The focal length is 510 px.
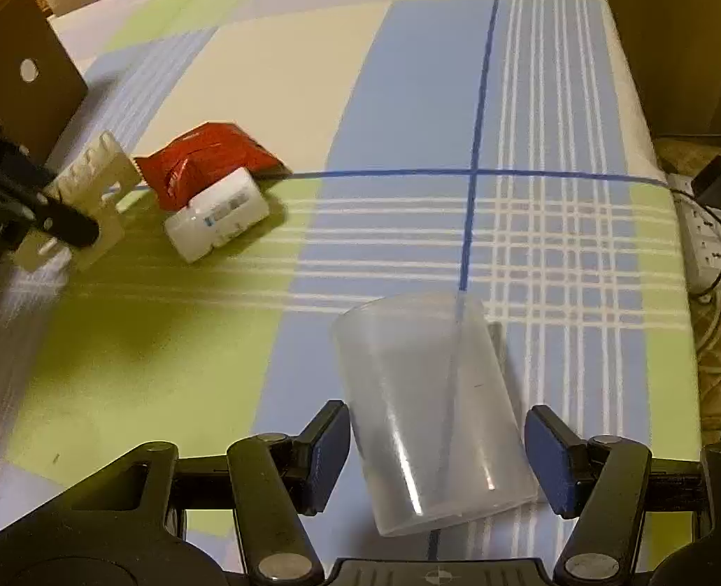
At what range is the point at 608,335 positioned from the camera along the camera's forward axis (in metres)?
0.183

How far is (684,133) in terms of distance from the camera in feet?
2.233

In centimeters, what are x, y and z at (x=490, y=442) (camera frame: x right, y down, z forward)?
(3.4, 4.0, 13.4)

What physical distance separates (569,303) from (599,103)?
0.123m

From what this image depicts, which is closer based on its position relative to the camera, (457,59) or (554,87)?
(554,87)

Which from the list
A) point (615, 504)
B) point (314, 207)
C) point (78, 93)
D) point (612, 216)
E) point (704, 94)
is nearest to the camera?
point (615, 504)

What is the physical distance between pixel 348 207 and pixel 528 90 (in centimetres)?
11.8

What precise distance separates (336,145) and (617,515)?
237mm

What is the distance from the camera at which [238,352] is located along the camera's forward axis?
0.220m

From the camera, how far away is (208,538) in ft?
0.594

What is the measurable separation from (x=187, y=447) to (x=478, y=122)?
0.207m

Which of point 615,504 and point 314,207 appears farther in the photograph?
point 314,207

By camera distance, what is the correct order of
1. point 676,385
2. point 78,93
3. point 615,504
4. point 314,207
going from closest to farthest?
point 615,504 < point 676,385 < point 314,207 < point 78,93

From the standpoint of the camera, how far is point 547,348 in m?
0.187

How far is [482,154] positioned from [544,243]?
5.9cm

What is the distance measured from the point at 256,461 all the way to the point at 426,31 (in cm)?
29.8

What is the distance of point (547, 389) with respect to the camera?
0.179 meters

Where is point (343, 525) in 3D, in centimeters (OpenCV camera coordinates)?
(-0.8, 8.2, 17.2)

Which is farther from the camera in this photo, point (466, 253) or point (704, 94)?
point (704, 94)

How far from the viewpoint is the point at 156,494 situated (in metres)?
0.075

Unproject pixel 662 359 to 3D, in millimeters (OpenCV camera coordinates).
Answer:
(112, 25, 172)

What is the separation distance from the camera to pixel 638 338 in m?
0.179

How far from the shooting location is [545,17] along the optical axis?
11.42 inches
